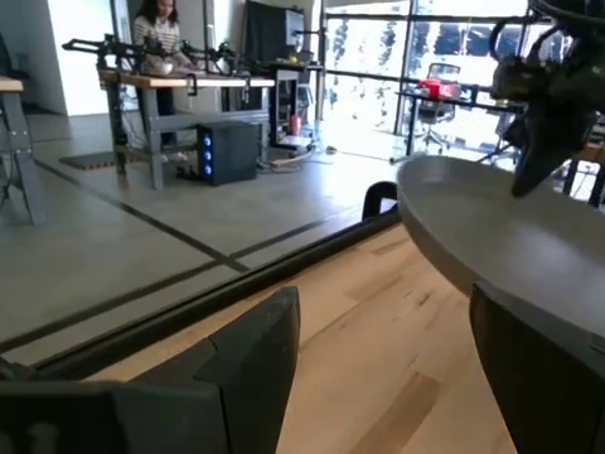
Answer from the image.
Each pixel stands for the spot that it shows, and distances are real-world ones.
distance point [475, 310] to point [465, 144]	14.8 feet
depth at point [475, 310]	0.3 feet
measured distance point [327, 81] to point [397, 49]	3.0 feet
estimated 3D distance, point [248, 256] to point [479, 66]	10.6 feet
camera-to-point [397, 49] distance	14.6 feet
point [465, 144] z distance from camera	13.7 feet
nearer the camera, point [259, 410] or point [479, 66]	point [259, 410]
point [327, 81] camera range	16.2 feet
